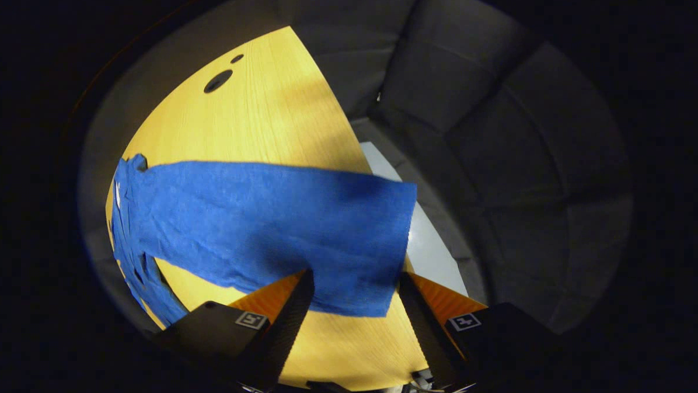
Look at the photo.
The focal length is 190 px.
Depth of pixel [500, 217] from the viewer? Approx. 46.4 centimetres
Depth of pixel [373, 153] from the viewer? Approx. 86.0 centimetres
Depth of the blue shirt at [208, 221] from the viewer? Approx. 15.0 centimetres
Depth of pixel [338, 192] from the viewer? Approx. 14.7 centimetres
